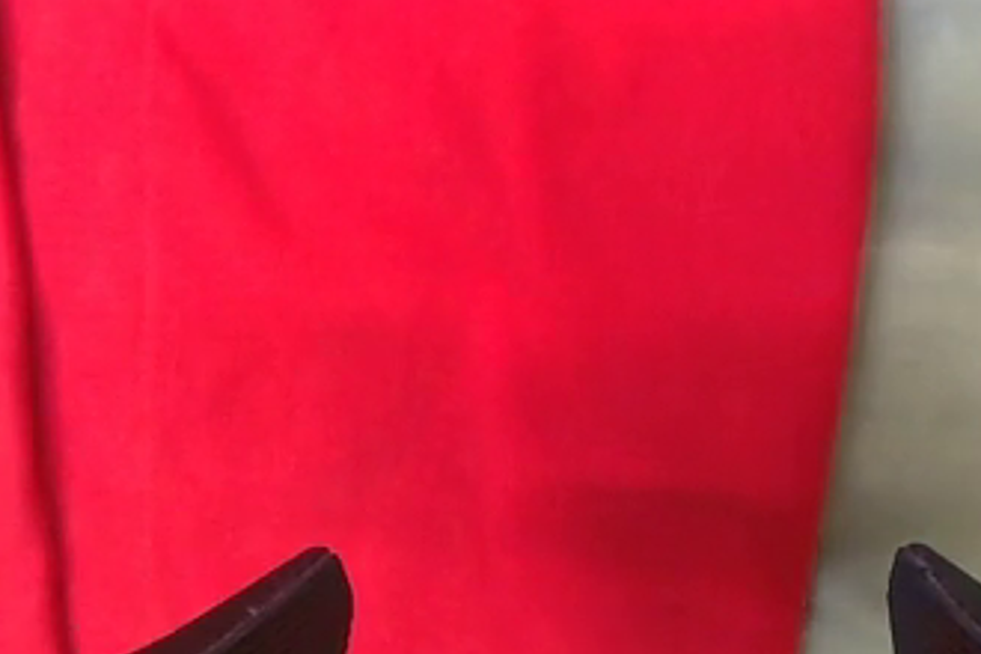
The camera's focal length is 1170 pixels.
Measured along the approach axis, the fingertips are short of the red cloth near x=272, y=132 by 7 cm.
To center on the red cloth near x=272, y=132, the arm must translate left.
